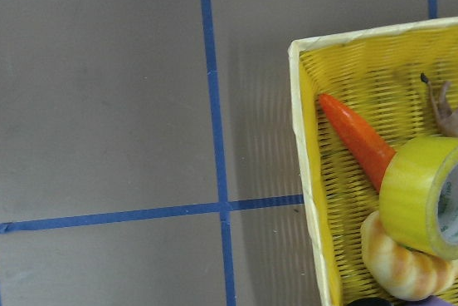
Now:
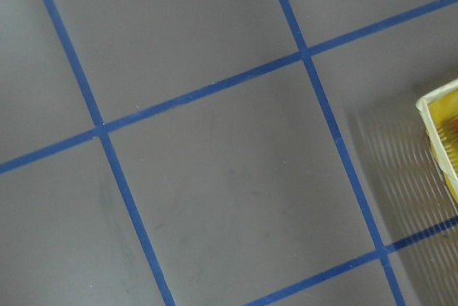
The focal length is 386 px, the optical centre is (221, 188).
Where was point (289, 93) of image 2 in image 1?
[171, 4]
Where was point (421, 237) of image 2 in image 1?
[270, 204]
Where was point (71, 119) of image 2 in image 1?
out of view
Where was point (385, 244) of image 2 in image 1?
[230, 199]
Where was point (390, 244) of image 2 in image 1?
[235, 200]
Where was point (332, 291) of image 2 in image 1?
[159, 231]
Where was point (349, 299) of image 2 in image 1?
[175, 245]
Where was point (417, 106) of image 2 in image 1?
[289, 50]
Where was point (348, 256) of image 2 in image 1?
[187, 200]
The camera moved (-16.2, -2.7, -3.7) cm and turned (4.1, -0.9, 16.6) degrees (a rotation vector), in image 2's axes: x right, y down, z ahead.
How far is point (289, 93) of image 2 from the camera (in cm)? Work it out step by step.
In image 1: (171, 4)
Lens distortion: small
Corrected for the turn = (171, 4) rotated by (-4.1, 0.9, -16.6) degrees = (133, 57)
Shift in x = 133 − 289 = -156 px
Pixels from centre = 133 − 221 = -88 px
Depth = (focal length × move right − pixels from centre × move ahead) ÷ shift = (386 × (-16.2) − (-88) × (-3.7)) ÷ (-156) = (-6253.2 − 325.6) ÷ (-156) = -6578.8 ÷ (-156) = 42.2 cm
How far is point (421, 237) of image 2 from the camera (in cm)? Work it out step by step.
In image 1: (270, 204)
Lens distortion: small
Corrected for the turn = (270, 204) rotated by (-4.1, 0.9, -16.6) degrees = (283, 216)
Shift in x = 283 − 421 = -138 px
Pixels from centre = 283 − 221 = 62 px
Depth = (focal length × move right − pixels from centre × move ahead) ÷ shift = (386 × (-16.2) − 62 × (-3.7)) ÷ (-138) = (-6253.2 − (-229.4)) ÷ (-138) = -6023.8 ÷ (-138) = 43.7 cm
